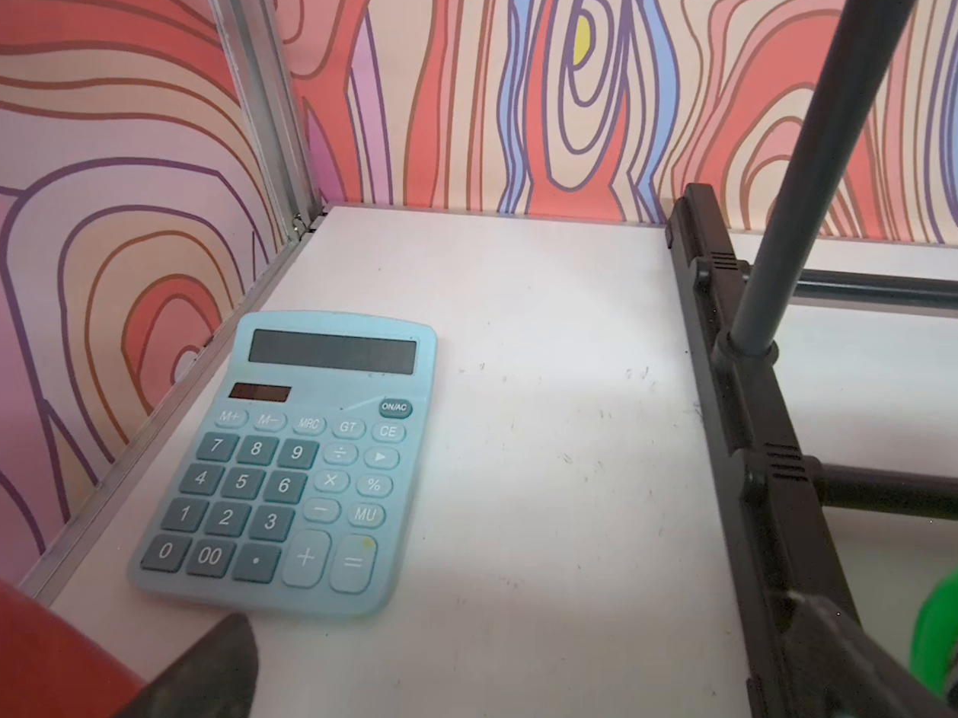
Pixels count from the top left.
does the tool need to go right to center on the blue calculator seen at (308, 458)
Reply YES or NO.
NO.
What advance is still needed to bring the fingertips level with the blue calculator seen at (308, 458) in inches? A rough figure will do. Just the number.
6
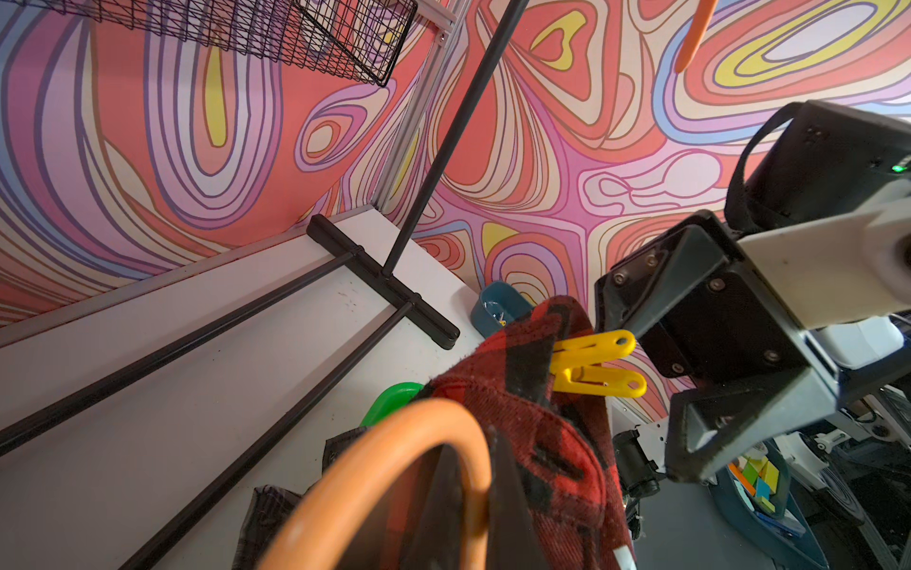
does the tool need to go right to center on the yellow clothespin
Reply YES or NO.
YES.
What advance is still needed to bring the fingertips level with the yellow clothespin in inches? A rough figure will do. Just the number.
2
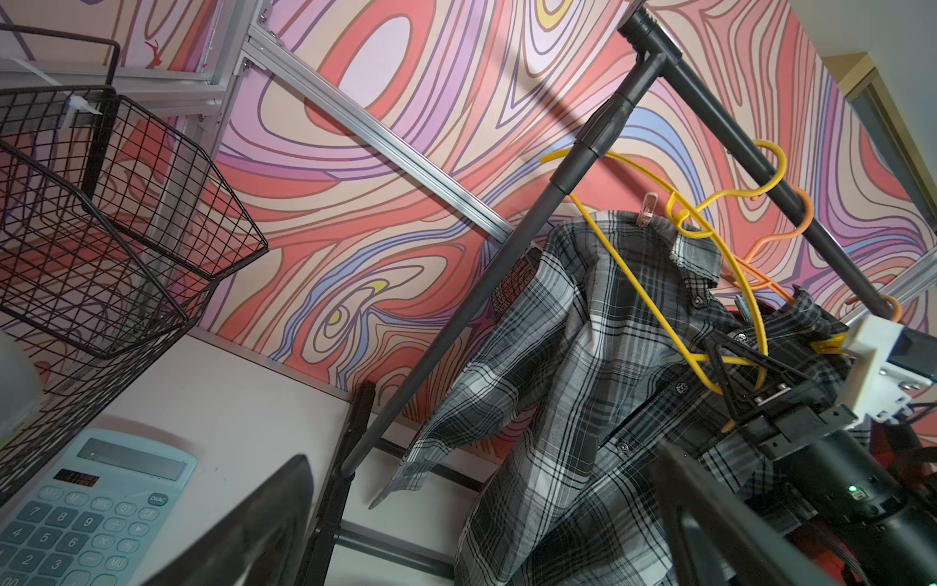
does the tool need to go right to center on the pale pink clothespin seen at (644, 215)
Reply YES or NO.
YES.
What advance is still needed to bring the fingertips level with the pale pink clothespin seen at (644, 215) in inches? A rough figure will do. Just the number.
13
